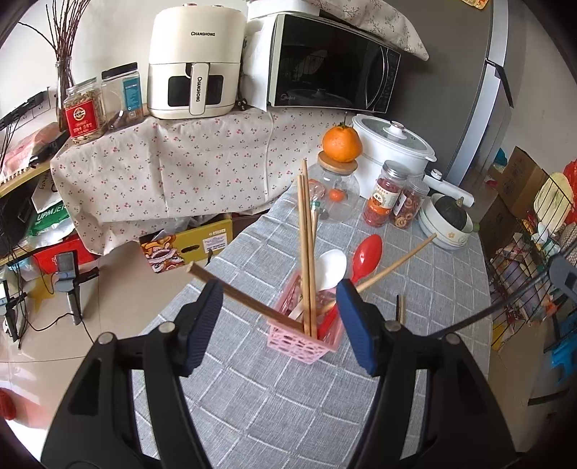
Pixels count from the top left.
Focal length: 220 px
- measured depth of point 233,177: 0.59 m
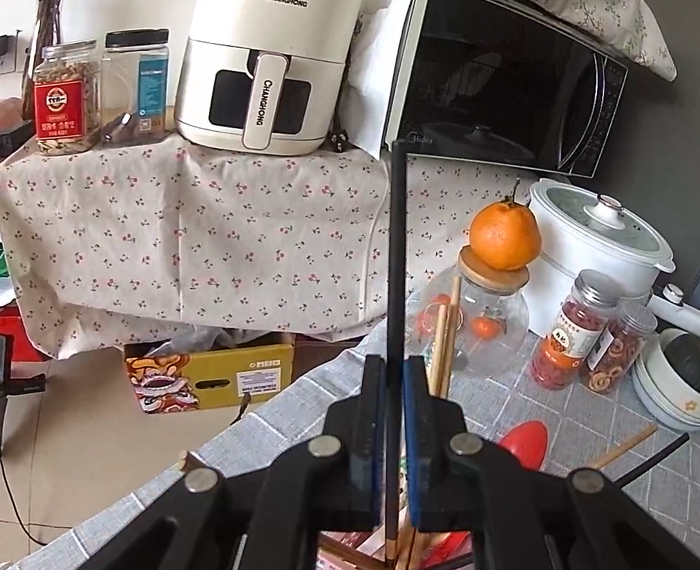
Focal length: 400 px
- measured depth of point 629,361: 0.40 m
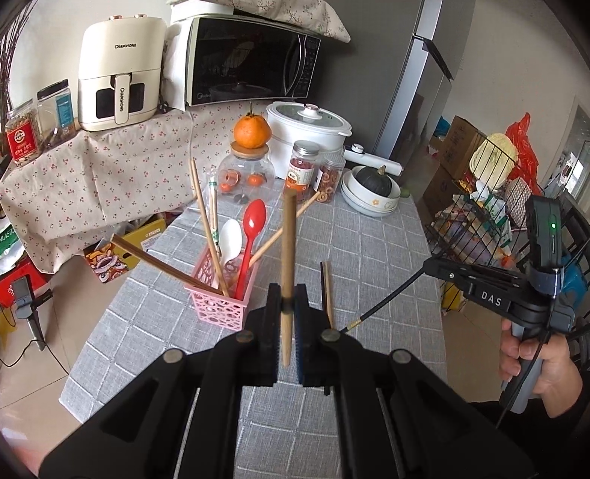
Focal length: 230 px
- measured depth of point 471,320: 0.75 m
